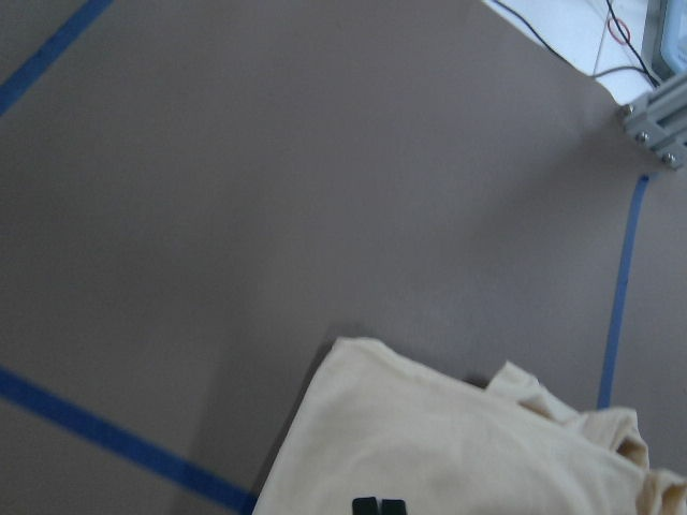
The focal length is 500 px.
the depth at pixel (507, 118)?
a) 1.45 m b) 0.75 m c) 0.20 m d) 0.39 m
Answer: d)
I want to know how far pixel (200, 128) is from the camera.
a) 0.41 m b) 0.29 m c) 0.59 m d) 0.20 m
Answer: b)
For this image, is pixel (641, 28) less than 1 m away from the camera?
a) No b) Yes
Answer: b)
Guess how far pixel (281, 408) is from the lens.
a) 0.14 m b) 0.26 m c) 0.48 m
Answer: b)
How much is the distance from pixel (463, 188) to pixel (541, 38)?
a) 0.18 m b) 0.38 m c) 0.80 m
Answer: b)
